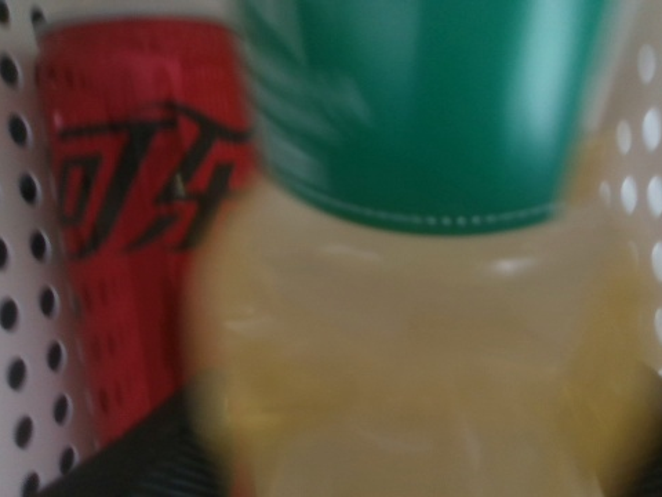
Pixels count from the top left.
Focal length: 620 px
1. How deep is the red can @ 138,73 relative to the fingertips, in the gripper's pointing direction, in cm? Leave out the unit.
8.2
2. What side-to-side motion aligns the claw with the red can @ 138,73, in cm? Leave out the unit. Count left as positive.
7.6
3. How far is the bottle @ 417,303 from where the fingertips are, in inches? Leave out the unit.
4.6
